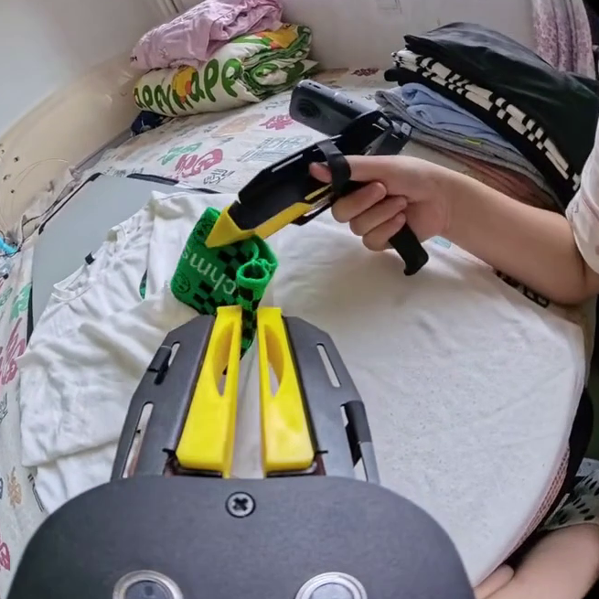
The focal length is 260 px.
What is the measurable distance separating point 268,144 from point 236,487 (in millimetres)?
815

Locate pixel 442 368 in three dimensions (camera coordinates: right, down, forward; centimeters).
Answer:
(15.4, 7.0, 25.1)

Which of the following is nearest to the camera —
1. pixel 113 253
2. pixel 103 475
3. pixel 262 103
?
pixel 103 475

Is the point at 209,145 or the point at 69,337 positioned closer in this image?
the point at 69,337

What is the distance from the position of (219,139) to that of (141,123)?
1.392 m

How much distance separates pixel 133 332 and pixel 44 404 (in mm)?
262

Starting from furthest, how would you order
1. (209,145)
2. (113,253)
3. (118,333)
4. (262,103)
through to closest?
(262,103), (209,145), (113,253), (118,333)

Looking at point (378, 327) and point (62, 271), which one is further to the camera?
point (62, 271)

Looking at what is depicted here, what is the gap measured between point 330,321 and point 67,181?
2.149 m

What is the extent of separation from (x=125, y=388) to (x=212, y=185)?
1.683 ft

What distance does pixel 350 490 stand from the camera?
1.96 inches

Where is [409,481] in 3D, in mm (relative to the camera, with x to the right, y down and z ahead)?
(111, 167, 198)

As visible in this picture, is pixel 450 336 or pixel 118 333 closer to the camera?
pixel 450 336

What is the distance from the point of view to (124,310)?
0.380 meters

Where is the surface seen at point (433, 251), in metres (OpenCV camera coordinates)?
(0.189, -0.065, 0.336)

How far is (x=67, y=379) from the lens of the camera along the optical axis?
1.049 ft

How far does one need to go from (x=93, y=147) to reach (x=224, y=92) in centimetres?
153.1

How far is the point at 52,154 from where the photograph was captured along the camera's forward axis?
4.173ft

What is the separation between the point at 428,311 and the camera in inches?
11.36

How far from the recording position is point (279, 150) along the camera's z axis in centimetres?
63.2

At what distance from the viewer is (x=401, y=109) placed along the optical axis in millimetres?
494

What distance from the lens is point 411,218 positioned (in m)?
0.240

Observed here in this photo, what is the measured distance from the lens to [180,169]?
28.57 inches
